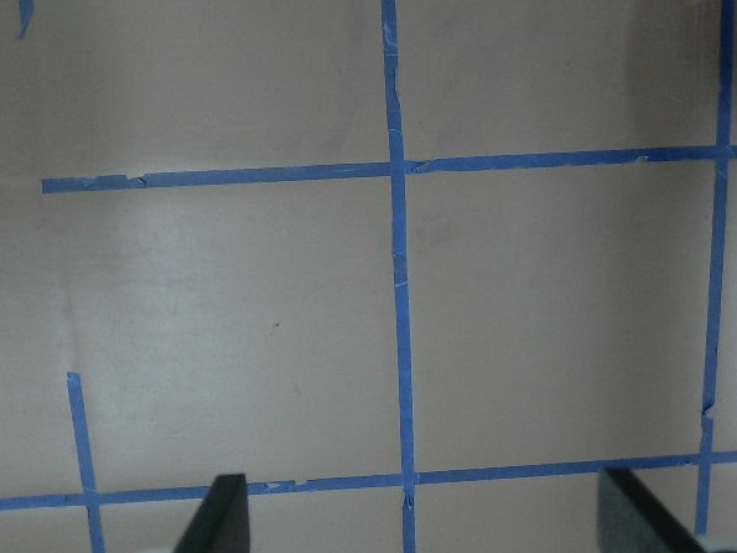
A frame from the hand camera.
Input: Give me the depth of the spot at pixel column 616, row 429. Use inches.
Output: Estimated at 17.6 inches.
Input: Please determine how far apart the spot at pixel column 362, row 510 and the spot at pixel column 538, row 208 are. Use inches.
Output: ~10.6 inches
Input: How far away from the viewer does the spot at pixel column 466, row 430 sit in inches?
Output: Roughly 17.5 inches from the viewpoint.
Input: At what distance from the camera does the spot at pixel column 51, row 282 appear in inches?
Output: It's roughly 16.4 inches from the lens.
